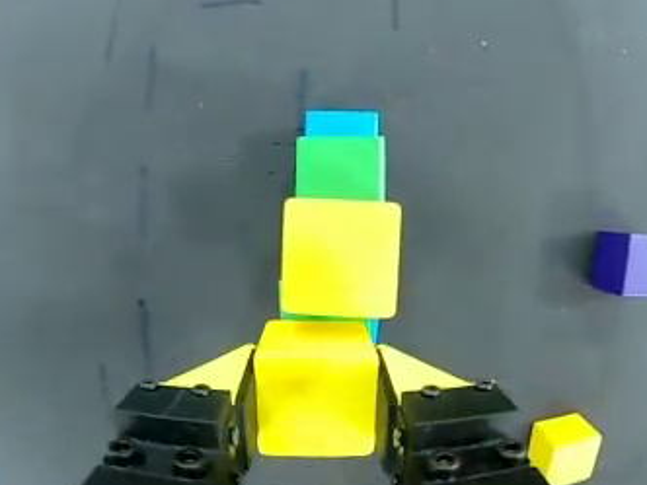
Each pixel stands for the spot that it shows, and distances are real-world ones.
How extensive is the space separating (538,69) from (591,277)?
0.113 metres

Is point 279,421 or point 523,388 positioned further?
point 523,388

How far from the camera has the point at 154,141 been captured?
0.197 m

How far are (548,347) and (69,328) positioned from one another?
27.0 cm

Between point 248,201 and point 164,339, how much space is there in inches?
3.46

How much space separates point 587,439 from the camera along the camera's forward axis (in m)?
0.162

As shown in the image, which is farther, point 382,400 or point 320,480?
point 320,480

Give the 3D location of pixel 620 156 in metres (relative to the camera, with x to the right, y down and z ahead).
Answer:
(0.163, -0.042, 0.178)

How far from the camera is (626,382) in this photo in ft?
0.612

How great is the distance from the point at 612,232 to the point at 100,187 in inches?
10.68

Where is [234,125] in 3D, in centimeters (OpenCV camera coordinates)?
(-4.4, -5.7, 19.3)

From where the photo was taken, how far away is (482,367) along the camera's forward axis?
0.631 ft

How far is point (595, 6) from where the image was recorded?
0.564 ft

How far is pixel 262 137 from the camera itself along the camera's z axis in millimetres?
193

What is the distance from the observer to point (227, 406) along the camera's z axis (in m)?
0.076

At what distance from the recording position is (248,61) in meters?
0.190

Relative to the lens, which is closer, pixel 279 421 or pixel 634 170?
pixel 279 421

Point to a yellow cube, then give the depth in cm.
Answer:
(316, 398), 9.5 cm
